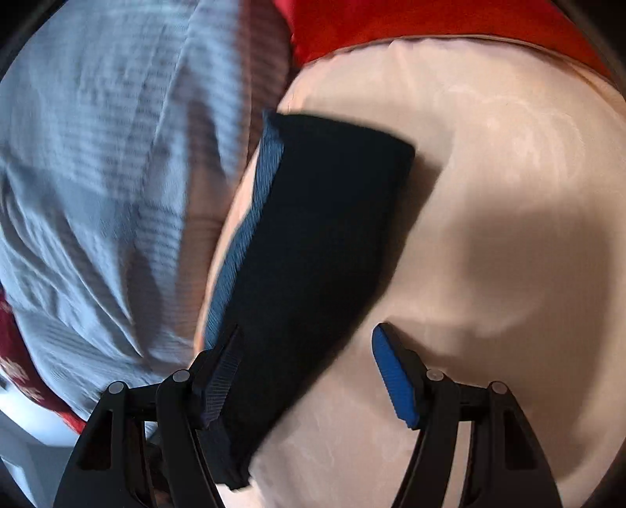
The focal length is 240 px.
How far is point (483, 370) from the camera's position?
0.08 meters

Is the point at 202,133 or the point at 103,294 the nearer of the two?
the point at 202,133

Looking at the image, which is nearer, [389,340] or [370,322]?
[389,340]

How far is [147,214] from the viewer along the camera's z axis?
215 millimetres

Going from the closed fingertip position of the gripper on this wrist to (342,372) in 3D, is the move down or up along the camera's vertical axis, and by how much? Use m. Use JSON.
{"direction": "down", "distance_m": 0.035}

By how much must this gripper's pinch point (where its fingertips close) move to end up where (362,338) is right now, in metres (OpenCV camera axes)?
(0.031, 0.007, 0.007)

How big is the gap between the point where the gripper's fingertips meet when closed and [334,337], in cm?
2.4

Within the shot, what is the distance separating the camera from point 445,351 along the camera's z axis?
3.80 inches

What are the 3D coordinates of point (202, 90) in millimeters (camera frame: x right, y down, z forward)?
(-99, -163, 165)

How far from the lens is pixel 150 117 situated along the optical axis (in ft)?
0.53

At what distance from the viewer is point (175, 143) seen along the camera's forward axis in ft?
0.61

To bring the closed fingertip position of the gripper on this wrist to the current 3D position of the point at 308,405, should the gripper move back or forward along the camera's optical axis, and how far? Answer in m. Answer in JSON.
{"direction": "forward", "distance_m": 0.042}

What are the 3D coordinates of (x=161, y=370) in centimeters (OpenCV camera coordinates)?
(-31.1, 22.5, 40.6)

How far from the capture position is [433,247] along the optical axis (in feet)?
0.34

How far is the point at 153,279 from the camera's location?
26.5 centimetres

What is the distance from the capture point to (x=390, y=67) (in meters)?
0.11

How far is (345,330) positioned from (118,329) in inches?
14.54

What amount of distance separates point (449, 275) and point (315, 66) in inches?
8.10

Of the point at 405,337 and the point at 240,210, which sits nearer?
the point at 405,337

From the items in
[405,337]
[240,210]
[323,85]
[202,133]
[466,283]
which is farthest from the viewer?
[240,210]

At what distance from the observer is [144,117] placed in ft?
0.52

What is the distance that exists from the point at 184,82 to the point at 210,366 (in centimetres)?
23.7

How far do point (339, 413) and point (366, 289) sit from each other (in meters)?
0.10

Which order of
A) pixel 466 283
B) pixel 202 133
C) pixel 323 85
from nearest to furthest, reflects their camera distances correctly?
pixel 466 283 → pixel 323 85 → pixel 202 133

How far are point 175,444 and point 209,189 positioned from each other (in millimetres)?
238

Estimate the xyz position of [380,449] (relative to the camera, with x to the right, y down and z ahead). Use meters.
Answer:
(0.047, 0.120, 0.117)

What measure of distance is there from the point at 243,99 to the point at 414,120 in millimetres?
154
